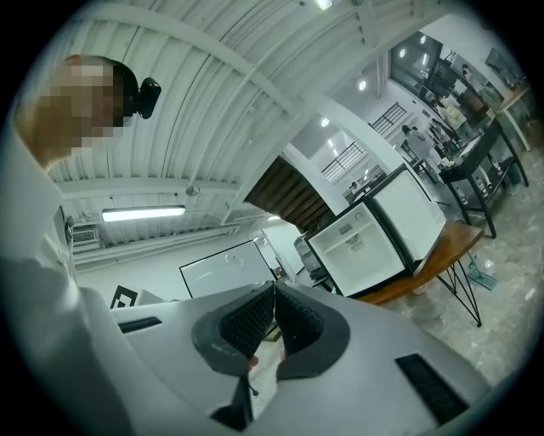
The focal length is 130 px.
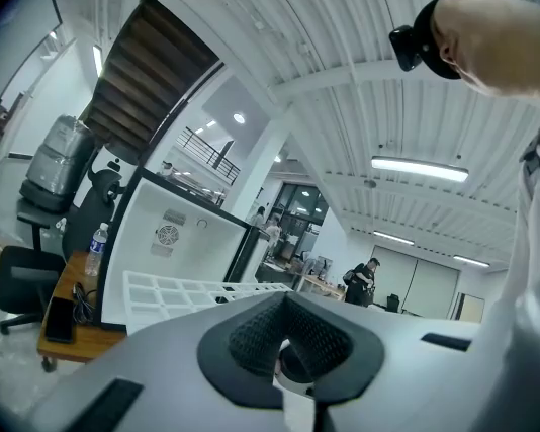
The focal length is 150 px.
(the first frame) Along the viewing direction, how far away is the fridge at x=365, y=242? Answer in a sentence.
That's 0.73 m.
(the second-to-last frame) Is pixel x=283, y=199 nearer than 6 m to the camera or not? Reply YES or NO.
YES.
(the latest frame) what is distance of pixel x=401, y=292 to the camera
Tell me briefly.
Depth: 3.73 m.
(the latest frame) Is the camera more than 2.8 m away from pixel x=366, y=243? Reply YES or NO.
YES.
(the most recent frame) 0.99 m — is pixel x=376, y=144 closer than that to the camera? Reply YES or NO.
NO.
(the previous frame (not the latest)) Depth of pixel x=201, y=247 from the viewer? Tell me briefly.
3.13 m.
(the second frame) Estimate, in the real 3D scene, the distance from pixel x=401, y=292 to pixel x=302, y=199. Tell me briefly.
About 4.82 m, straight-line.
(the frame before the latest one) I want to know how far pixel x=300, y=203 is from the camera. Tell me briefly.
3.08 m.
